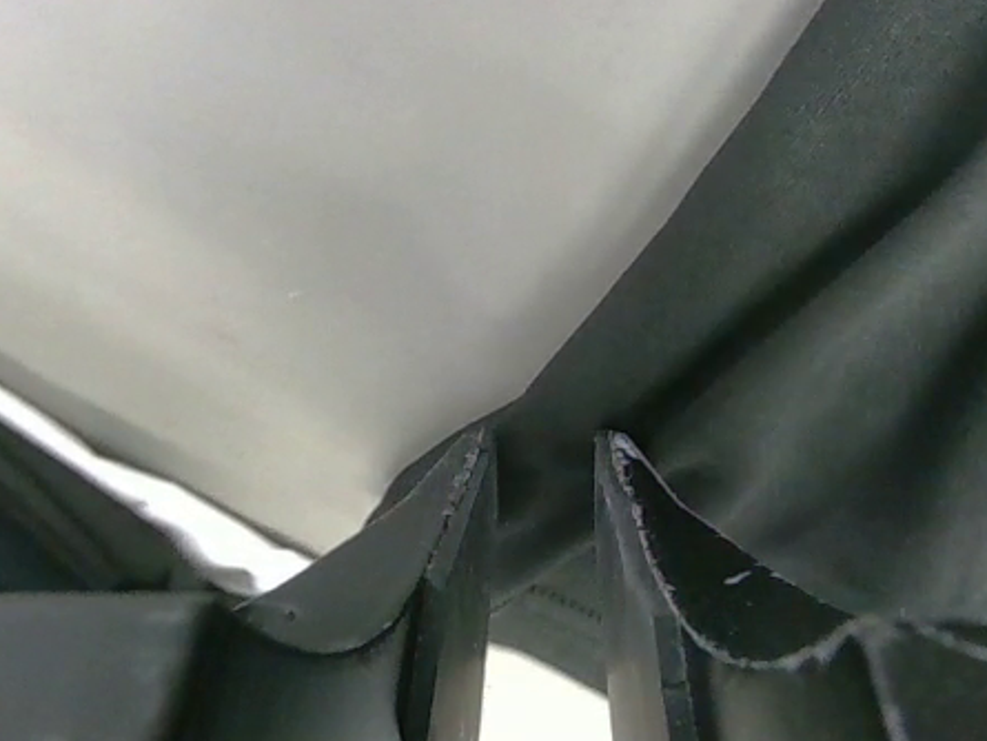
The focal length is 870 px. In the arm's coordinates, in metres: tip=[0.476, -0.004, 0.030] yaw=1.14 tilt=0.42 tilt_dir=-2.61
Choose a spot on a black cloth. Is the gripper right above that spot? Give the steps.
Black cloth: pixel (917, 347)
Going straight down, the gripper lands at: (552, 435)
Gap right in the picture ≈ 0.054 m
Gap up in the picture ≈ 0.029 m
Picture right, in the arm's axes = (cos(yaw), sin(yaw)) = (cos(1.14), sin(1.14)) = (0.418, 0.909)
Picture up, in the arm's axes = (-sin(yaw), cos(yaw)) = (-0.909, 0.418)
Move = gap right · picture right + gap up · picture up = 0.054 · (0.418, 0.909) + 0.029 · (-0.909, 0.418) = (-0.004, 0.061) m
New position = tip + move = (0.476, -0.004) + (-0.004, 0.061) = (0.472, 0.057) m
Distance to move = √((-0.004)² + 0.061²) = 0.061 m
Lined up (within 0.02 m)? 0.061 ≥ 0.02, so no
